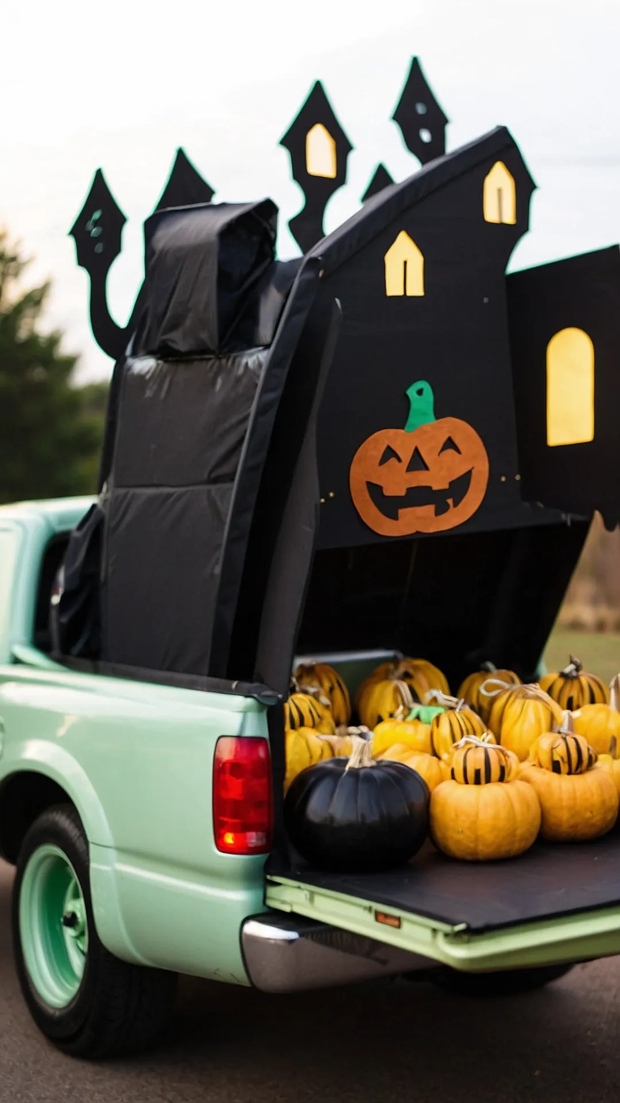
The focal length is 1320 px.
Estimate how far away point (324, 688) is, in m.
5.75
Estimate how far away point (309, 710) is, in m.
5.12
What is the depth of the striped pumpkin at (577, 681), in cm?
565.6
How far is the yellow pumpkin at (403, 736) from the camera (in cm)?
488.7
